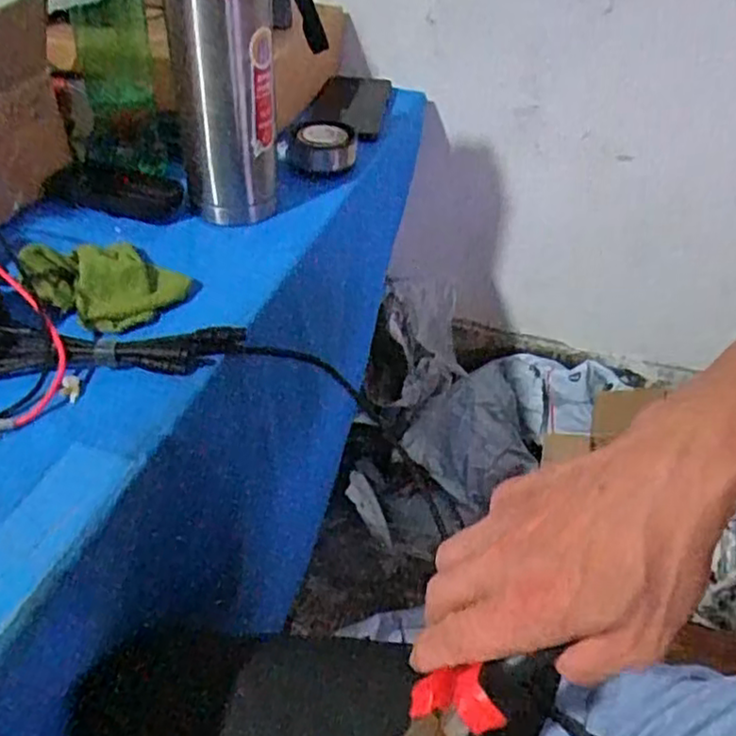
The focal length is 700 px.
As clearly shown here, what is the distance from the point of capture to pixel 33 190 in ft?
1.973

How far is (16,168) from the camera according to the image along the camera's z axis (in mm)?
581

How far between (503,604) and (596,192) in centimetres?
72.5

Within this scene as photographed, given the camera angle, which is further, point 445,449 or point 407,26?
point 445,449

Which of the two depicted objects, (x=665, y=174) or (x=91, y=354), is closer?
(x=91, y=354)

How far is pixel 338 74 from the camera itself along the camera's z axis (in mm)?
881

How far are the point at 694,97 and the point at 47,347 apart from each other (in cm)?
72.9

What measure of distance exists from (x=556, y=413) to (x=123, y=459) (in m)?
0.758

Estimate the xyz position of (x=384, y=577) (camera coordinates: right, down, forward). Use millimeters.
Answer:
(23, 296, 992)

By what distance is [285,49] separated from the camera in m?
0.847

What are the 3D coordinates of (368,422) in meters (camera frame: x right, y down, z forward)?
(0.001, 0.076, 0.986)

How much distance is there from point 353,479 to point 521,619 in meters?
0.726

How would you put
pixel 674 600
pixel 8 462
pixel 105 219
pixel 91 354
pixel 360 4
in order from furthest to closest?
pixel 360 4, pixel 105 219, pixel 91 354, pixel 8 462, pixel 674 600

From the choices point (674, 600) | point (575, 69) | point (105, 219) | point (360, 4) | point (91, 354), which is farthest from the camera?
point (360, 4)

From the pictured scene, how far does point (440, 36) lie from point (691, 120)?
308 millimetres

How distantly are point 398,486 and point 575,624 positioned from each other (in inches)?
28.83

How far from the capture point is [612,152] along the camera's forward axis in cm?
84.2

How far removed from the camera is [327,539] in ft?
3.241

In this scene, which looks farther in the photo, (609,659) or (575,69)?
(575,69)

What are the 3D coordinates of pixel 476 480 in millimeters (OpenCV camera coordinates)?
(154, 161, 1004)

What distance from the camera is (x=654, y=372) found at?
100.3 centimetres

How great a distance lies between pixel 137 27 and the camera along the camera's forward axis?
0.587 metres

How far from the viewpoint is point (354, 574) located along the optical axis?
0.996 m
